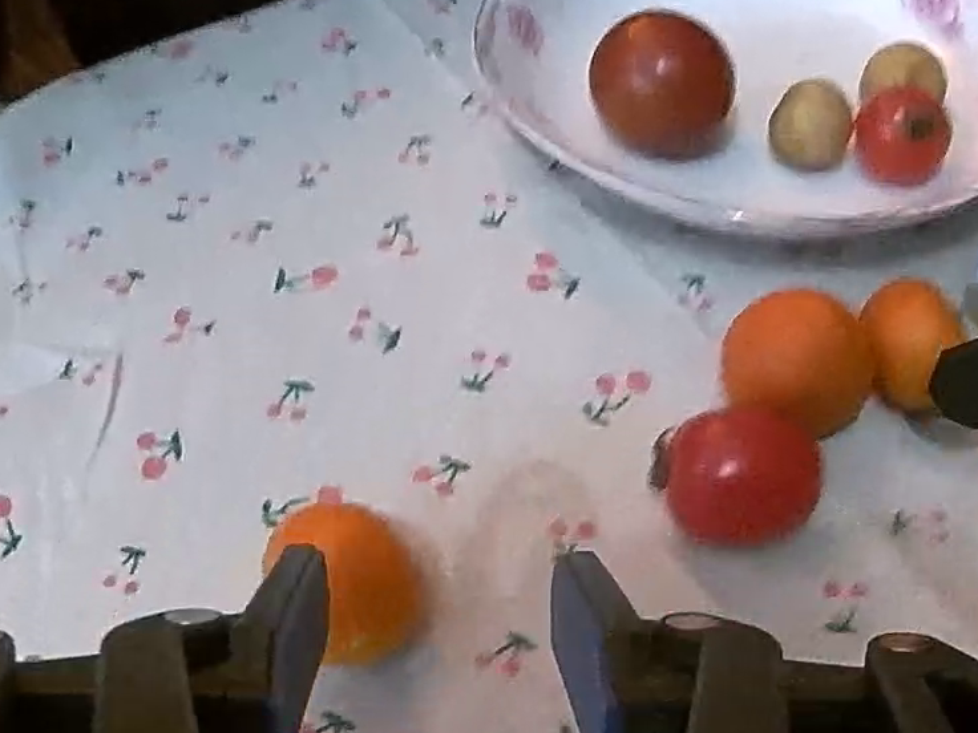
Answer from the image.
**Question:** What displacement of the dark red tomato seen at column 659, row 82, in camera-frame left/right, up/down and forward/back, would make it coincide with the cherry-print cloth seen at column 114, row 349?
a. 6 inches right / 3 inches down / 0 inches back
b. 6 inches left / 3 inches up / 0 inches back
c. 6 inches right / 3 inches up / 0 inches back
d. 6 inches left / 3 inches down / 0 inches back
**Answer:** d

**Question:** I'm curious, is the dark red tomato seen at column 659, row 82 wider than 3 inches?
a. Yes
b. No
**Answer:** b

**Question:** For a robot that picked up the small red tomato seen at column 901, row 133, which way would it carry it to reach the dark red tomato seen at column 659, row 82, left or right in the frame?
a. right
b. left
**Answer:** b

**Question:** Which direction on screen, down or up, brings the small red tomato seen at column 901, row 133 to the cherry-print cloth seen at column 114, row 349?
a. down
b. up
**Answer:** a

